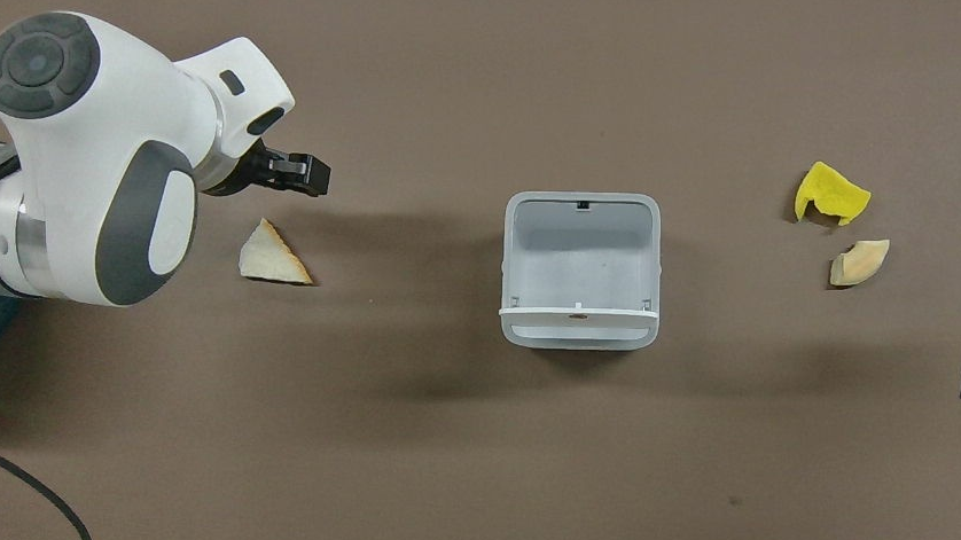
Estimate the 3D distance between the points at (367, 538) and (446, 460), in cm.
11.6
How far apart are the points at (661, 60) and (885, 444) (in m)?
0.50
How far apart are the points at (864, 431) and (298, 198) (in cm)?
68.1
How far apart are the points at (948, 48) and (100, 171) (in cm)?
86.9
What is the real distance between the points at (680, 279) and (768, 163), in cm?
16.8
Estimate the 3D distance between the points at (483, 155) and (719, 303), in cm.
31.6
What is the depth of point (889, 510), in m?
0.85
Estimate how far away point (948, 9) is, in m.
0.93
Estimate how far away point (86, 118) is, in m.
0.47
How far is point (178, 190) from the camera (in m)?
0.53
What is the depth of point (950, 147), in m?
0.90
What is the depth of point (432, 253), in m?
0.88
